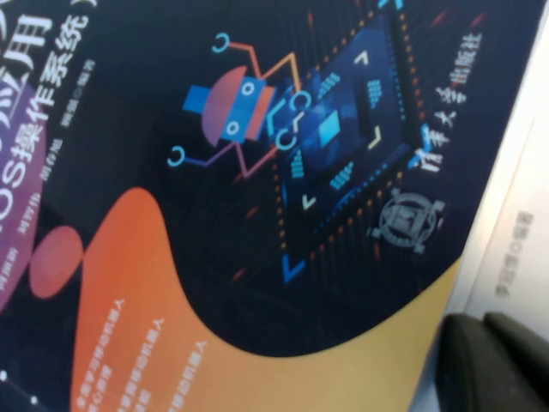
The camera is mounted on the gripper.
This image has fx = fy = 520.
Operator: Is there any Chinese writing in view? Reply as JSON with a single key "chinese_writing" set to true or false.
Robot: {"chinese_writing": true}
Operator: Quick one: depth of the cover located at 256,172? [mm] Number only.
Robot: 143
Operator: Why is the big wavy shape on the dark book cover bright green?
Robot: The wavy shape isn't green; it shades from orange to pale yellow.
Operator: distance camera the surface at 469,216
[mm] Number only.
Robot: 119
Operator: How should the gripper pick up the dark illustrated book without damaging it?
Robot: Grip it firmly but gently by an edge, holding the cover and pages together so that it doesn't fall open or crease.
Operator: how far behind the surface at 489,351, depth-wise, is the surface at 448,243? [mm] Number only.
Robot: 22
